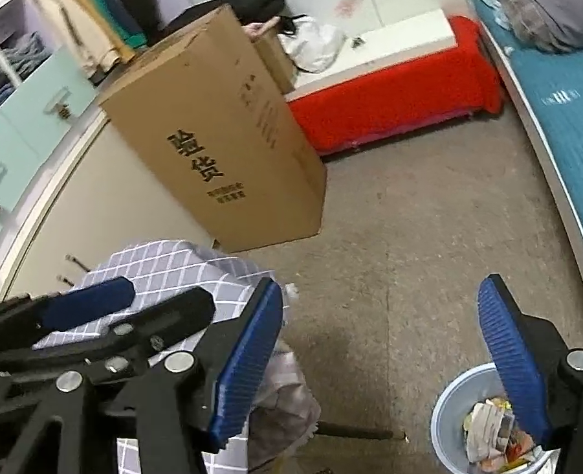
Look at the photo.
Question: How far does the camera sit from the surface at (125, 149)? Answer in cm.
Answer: 131.4

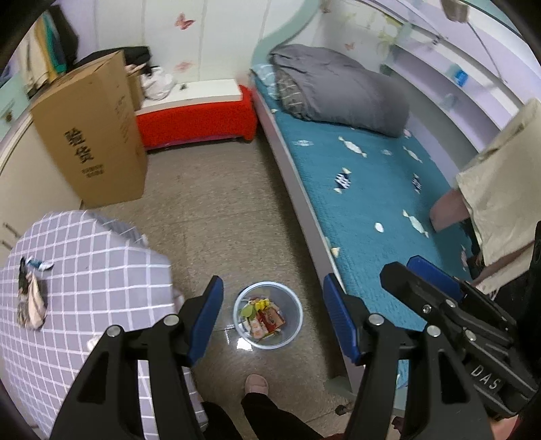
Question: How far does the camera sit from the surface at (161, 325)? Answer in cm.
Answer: 6.9

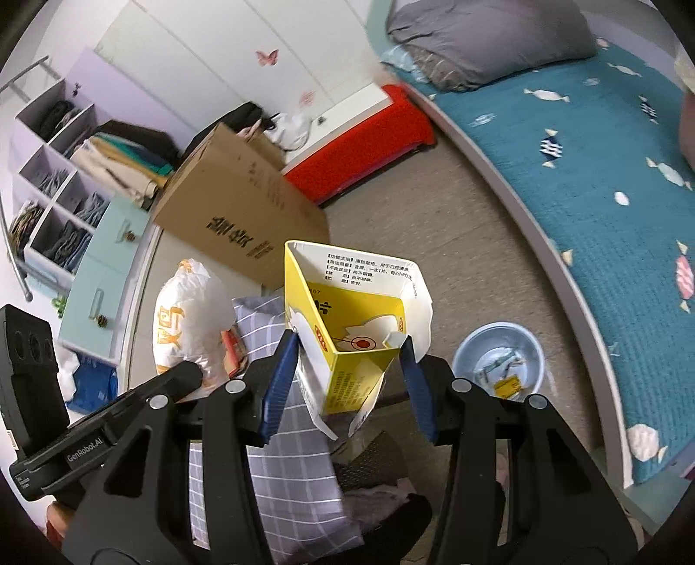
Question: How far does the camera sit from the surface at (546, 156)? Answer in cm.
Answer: 52.2

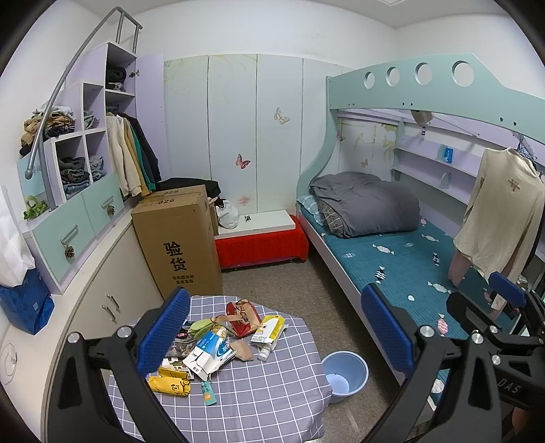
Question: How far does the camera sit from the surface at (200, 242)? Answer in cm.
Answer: 119.3

